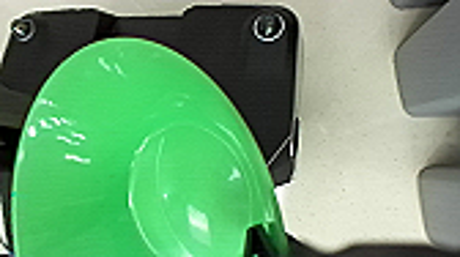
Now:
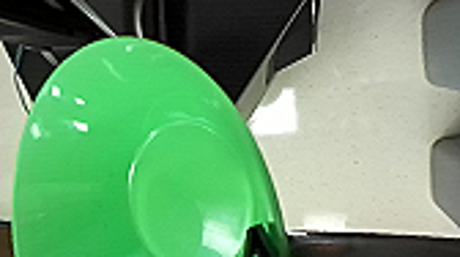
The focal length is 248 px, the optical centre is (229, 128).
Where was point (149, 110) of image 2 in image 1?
moved
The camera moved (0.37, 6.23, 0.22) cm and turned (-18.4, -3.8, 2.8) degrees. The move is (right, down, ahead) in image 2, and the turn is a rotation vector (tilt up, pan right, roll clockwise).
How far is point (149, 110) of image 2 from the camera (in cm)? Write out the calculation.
Same point in image 1: it moved, so can't triangulate
Estimated depth ≈ 17.2 cm
